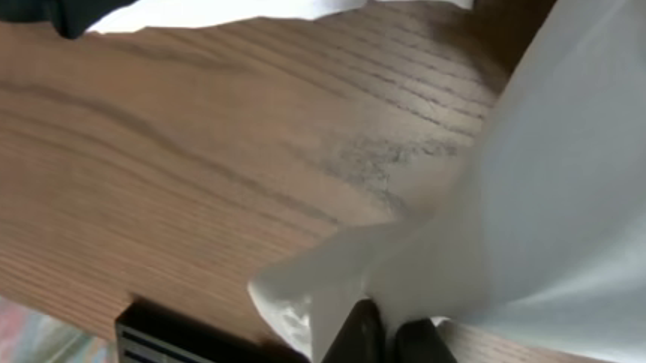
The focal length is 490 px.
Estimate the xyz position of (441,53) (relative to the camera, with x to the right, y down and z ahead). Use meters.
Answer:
(0.053, -0.058, 0.211)

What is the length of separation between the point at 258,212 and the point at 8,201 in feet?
0.690

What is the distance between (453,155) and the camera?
0.762ft

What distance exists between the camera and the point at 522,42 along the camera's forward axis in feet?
0.641

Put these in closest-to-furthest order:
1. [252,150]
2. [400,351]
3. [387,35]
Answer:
[400,351]
[387,35]
[252,150]

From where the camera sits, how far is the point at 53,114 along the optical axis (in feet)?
1.070

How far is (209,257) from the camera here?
334 mm

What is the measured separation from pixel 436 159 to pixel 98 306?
0.305m

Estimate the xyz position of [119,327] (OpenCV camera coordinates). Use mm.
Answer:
(-145, 105, 378)

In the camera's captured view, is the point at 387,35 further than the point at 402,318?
Yes

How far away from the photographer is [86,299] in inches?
16.16

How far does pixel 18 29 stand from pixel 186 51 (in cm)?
11.4

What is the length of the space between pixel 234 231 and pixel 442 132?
0.492ft

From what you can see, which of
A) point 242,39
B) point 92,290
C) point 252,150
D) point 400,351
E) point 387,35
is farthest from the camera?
point 92,290

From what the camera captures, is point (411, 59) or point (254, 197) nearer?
point (411, 59)

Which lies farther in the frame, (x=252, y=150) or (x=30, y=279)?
(x=30, y=279)

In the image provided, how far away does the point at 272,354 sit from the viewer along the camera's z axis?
14.05 inches

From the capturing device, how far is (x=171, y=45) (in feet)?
0.874

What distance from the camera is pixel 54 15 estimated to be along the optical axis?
0.558 feet

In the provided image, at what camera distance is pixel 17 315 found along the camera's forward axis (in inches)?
27.11

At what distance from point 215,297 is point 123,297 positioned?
84 mm

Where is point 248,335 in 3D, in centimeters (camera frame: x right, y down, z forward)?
(-5.1, 10.7, 35.7)
